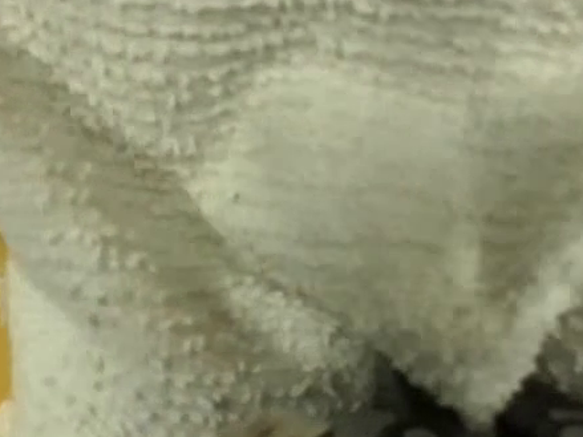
Input: The spot at (190, 39) and the spot at (563, 369): distance, in cm? Format: JSON
Output: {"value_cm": 6.9}
Input: Roughly how far is the spot at (251, 380) from the spot at (79, 85) in the actual scene, in cm? Format: JSON
Output: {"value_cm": 5.0}
Input: Need depth of the spot at (79, 85) from the camera. [cm] Format: JSON
Output: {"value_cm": 14.5}
Input: How far is the spot at (331, 94) from where the picture was taken, in cm? Format: JSON
Output: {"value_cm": 14.0}
